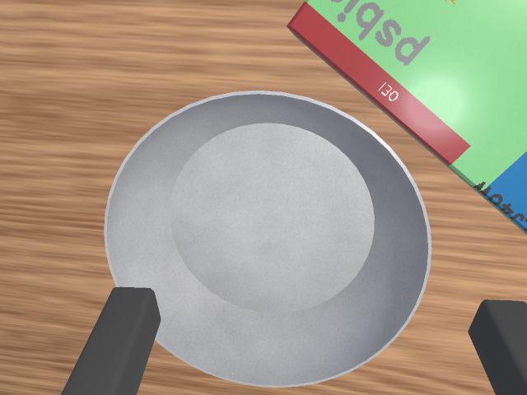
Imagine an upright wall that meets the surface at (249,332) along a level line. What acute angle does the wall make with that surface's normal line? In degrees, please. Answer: 59°.
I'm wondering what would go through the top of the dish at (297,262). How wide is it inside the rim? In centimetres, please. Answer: 11.6 centimetres.
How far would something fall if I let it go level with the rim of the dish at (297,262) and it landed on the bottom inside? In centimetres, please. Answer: 3.0 centimetres.
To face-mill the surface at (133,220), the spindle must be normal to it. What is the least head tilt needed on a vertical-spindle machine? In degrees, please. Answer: 65°.
